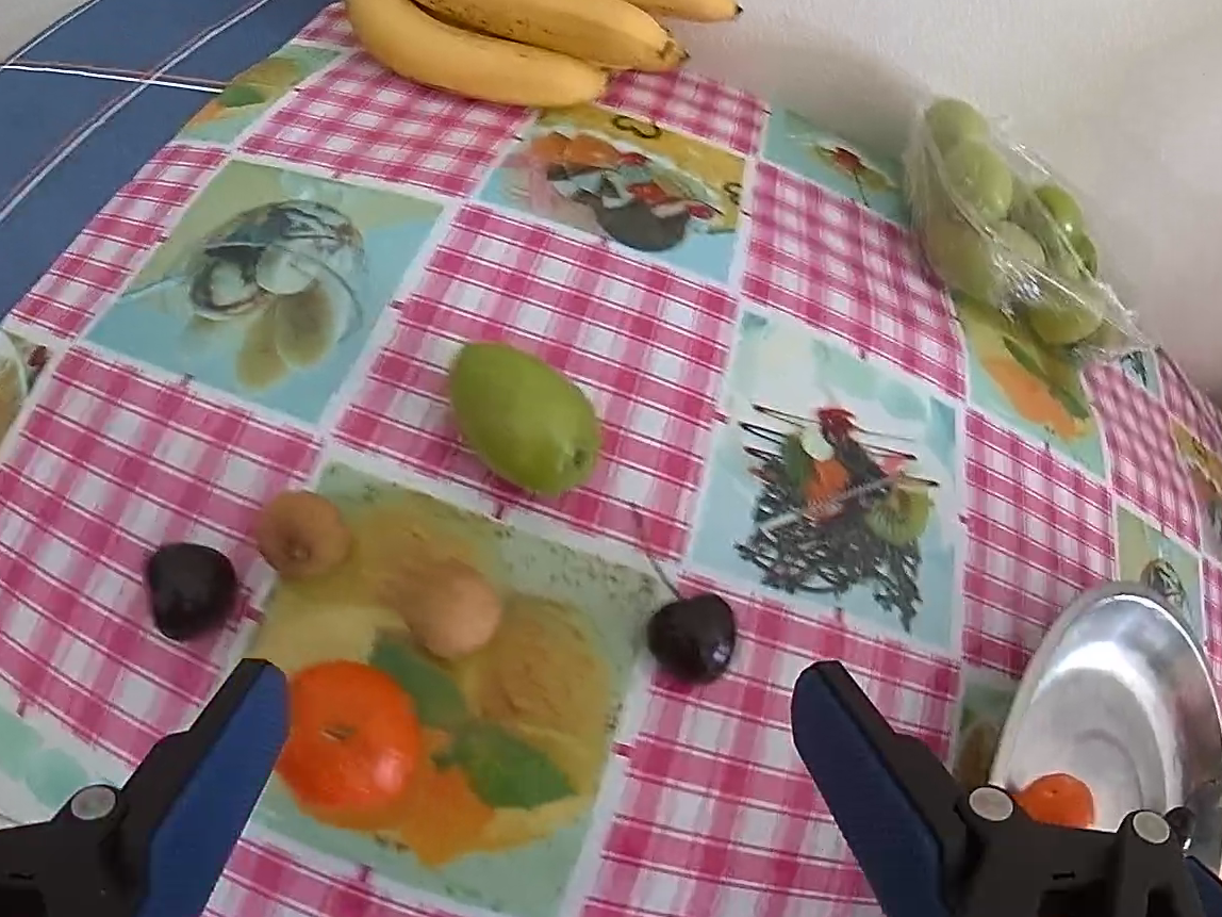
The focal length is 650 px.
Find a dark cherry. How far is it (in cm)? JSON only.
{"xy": [194, 584], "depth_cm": 16.7}
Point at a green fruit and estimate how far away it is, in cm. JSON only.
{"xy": [525, 415], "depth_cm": 18.9}
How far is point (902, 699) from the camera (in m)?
0.201
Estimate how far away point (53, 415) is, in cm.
19.9
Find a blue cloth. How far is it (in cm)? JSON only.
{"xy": [87, 127], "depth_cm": 27.2}
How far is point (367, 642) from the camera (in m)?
0.186
